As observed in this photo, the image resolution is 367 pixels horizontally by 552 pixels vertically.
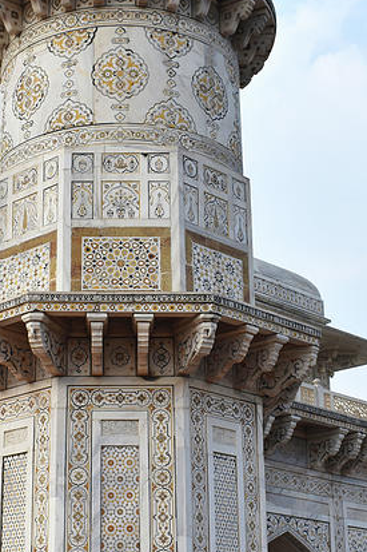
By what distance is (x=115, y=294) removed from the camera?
11.7m

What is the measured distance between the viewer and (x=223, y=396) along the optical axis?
1253 centimetres

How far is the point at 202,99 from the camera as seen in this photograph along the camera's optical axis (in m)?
13.7

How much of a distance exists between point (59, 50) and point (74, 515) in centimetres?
565

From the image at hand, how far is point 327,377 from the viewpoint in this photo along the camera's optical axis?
854 inches

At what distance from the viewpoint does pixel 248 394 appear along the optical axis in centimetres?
1290

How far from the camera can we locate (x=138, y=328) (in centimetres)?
1159

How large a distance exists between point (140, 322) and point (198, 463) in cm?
164

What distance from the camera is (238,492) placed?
40.3ft

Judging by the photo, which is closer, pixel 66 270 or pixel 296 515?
pixel 66 270

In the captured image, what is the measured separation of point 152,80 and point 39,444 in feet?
14.9

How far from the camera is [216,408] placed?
487 inches

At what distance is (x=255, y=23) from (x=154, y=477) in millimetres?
6362

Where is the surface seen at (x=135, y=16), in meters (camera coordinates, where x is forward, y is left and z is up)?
(13.66, 0.59, 3.15)

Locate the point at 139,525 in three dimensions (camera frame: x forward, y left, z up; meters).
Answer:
(11.50, 0.45, -2.56)

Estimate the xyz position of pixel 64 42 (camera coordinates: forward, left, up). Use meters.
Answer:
(13.64, 1.45, 2.85)

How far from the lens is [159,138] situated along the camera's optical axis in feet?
43.0

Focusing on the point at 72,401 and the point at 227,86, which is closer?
the point at 72,401

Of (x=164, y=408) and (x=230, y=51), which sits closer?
(x=164, y=408)

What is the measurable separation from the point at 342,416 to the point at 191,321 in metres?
5.69

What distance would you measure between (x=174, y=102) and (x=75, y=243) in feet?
7.40
